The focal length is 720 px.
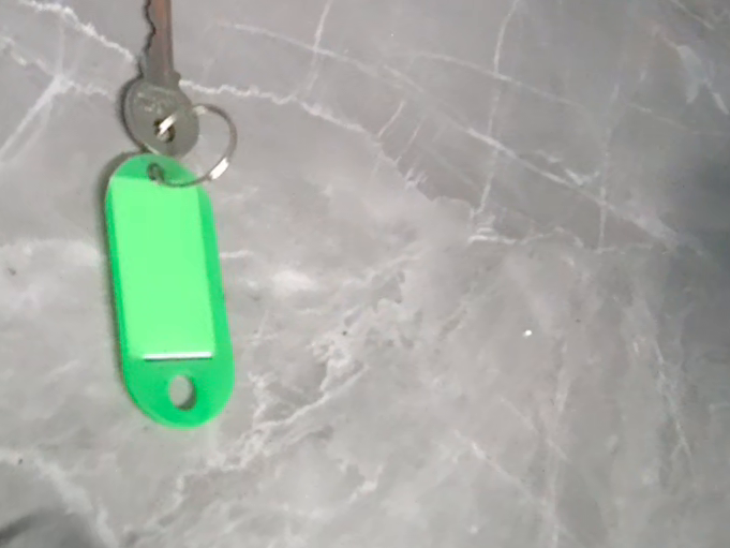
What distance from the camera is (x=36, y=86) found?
12.4 centimetres

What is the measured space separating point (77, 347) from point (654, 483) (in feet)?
0.486

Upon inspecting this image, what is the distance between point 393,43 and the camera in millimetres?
193

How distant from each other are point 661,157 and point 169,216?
0.172m

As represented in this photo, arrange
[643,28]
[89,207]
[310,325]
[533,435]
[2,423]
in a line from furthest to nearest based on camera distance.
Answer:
[643,28], [533,435], [310,325], [89,207], [2,423]

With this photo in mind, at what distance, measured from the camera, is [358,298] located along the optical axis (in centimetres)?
15.9

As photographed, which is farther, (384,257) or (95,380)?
(384,257)

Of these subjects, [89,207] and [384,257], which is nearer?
[89,207]

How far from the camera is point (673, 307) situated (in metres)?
0.232

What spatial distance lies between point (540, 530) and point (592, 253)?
0.244 feet

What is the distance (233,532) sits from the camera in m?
0.123

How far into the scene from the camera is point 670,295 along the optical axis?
233mm

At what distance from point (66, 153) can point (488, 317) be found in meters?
0.104

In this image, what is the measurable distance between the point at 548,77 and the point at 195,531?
0.163 metres

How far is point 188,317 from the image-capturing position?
0.420ft

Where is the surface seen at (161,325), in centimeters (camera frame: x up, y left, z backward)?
(-0.9, 3.6, -12.4)

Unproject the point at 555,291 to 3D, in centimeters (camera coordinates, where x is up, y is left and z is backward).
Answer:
(-0.5, -4.3, -20.2)

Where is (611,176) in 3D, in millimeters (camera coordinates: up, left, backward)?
(25, -63, -234)

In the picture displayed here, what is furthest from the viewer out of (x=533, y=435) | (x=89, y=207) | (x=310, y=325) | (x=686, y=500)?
(x=686, y=500)

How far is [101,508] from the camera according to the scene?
0.109 metres

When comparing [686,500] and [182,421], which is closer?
[182,421]

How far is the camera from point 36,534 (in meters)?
0.101

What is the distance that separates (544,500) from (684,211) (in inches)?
4.36
